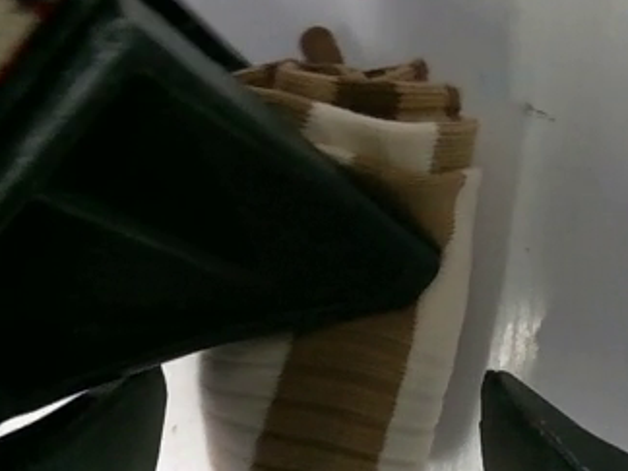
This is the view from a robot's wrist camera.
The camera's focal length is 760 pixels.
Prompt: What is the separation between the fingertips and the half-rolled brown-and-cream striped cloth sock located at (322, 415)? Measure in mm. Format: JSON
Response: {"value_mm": 8}

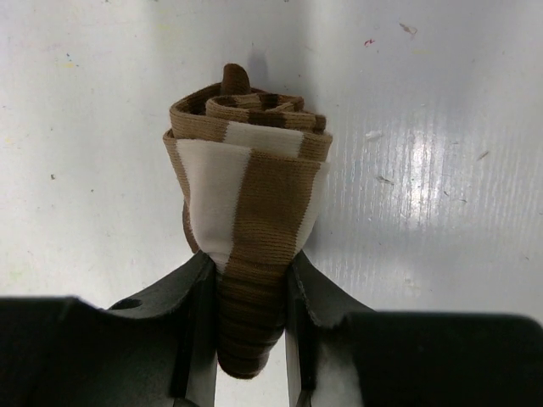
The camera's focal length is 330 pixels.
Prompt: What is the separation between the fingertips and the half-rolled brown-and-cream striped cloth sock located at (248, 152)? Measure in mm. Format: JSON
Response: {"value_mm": 66}

